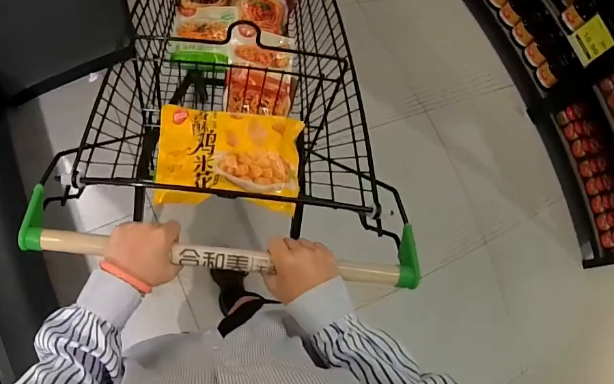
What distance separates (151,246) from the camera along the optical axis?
0.450m

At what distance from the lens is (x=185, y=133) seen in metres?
0.691

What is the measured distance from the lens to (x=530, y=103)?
191.8cm

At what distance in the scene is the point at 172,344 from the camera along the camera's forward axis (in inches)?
18.69

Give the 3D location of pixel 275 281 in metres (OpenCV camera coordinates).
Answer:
(-0.037, 0.108, 0.499)

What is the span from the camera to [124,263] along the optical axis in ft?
1.451

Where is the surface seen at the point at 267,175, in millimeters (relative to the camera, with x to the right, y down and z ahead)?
(-67, -27, 712)

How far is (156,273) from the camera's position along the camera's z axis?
453 millimetres

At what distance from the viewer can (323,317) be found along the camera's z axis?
0.475 metres

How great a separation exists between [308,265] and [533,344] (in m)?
1.582

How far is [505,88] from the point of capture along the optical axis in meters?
1.946

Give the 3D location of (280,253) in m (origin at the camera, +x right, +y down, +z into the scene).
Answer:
(-0.031, 0.071, 0.484)

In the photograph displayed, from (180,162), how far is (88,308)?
0.330 meters

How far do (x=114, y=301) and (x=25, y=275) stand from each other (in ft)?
3.336

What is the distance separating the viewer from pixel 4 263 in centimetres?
109.5
